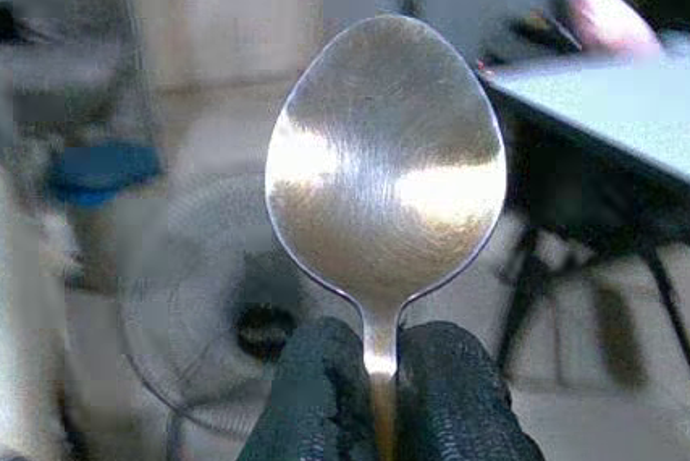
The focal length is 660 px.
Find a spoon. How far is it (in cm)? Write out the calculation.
Location: (385, 186)
Endpoints: (265, 201), (456, 276)
Size in the image = √((456 − 265)² + (276 − 201)²) = 205 px
Real size ≈ 3.6 cm
Distance from the camera = focal length × real size / size in the image = 660 × 3.6 / 205 = 11.6 cm
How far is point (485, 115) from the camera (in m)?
0.117
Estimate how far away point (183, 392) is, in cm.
95.9
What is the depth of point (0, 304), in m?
0.355
